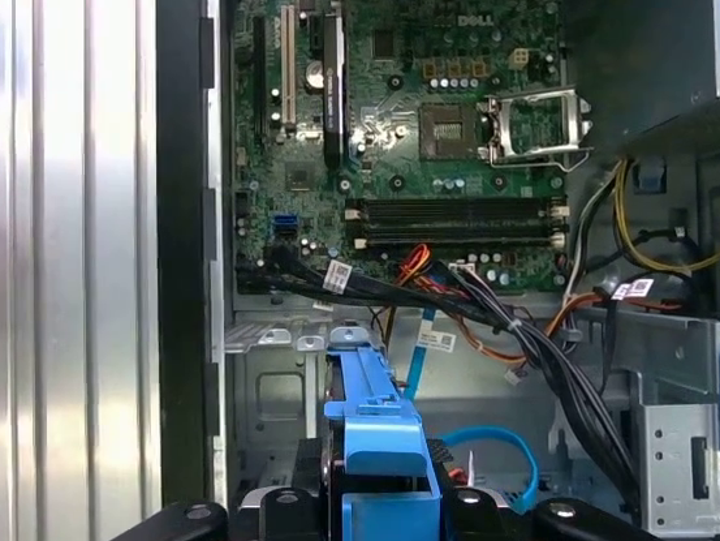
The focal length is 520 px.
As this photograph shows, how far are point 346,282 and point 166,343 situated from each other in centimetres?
11.9

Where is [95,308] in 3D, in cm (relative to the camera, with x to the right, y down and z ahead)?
(-20.3, 2.9, 38.6)

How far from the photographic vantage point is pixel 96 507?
15.16 inches

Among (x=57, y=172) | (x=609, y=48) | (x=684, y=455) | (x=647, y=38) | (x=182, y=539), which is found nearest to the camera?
(x=182, y=539)

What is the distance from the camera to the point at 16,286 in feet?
1.252

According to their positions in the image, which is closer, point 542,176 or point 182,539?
point 182,539

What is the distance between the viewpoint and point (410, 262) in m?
0.315

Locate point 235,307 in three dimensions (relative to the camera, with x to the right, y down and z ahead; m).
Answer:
(-0.093, 0.027, 0.381)

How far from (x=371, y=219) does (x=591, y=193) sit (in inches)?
6.76

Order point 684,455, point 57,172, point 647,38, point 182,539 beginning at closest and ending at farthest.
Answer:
point 182,539 < point 684,455 < point 647,38 < point 57,172

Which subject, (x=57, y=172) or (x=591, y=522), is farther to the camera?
(x=57, y=172)

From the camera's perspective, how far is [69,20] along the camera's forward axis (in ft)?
1.262

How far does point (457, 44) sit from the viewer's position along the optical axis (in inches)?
15.12

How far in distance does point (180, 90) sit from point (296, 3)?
0.204 m

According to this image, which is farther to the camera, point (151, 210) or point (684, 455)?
point (151, 210)

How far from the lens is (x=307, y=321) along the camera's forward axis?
1.198ft

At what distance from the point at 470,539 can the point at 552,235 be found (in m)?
0.312

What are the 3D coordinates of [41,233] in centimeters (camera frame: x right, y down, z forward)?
(-24.5, -2.8, 38.3)

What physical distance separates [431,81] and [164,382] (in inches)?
11.04

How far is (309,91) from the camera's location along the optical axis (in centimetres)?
37.3

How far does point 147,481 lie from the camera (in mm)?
388

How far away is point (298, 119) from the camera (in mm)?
375

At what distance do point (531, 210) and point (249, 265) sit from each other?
207 millimetres
